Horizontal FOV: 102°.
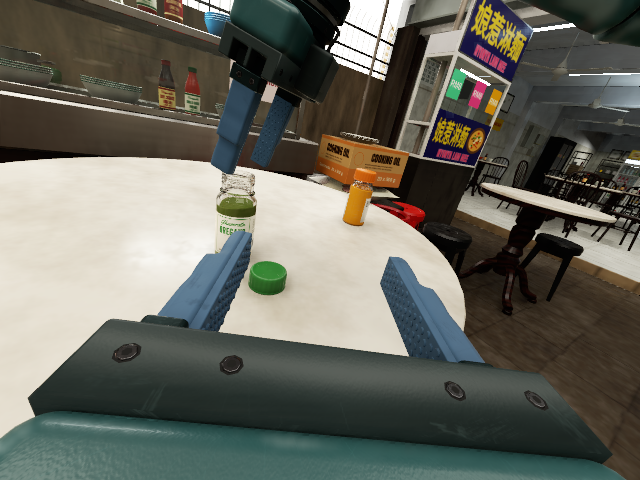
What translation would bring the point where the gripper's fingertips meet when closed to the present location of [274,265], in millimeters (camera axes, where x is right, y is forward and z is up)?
(-49, 129, -16)

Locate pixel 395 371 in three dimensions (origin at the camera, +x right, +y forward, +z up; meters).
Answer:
(0.018, 0.061, -0.031)

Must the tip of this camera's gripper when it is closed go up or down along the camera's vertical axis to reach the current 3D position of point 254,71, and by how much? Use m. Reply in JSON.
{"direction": "up", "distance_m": 0.138}

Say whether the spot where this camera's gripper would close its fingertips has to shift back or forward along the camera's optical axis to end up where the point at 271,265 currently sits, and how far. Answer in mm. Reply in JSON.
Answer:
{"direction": "forward", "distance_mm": 127}

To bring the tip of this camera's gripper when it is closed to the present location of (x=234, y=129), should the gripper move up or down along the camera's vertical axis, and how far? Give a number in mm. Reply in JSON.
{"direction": "up", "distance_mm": 102}

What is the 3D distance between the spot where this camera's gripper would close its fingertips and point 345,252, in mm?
238

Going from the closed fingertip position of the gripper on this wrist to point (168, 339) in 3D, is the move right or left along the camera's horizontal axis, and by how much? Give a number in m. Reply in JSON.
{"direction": "left", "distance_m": 0.033}

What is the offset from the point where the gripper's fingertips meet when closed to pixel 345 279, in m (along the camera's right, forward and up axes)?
(0.032, 0.166, -0.037)

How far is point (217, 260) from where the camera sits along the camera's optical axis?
4.36 inches

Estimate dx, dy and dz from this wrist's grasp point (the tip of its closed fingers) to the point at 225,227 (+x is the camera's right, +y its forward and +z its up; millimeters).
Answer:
(-102, 129, 25)

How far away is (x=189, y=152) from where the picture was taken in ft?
3.370

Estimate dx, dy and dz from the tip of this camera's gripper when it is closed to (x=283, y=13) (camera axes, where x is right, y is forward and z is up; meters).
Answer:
(-0.023, 0.018, 0.160)

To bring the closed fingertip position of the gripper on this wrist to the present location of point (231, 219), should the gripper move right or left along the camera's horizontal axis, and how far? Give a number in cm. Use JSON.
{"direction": "left", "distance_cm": 9.4}

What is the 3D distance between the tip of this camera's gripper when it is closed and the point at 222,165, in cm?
14.0

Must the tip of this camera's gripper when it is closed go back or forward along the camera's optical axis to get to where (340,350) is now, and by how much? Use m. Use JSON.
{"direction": "back", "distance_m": 0.089}

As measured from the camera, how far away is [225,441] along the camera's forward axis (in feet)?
0.137

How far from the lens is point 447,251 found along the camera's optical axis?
161.2 cm

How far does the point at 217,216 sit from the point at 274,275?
0.091 metres

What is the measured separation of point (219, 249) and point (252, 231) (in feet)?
0.137
